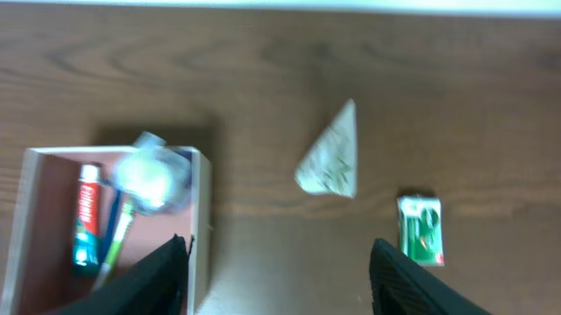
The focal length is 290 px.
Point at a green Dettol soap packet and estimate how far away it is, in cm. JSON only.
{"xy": [419, 208], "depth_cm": 39.4}
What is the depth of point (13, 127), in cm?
41.9
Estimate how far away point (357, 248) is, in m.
0.408
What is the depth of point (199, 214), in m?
0.326
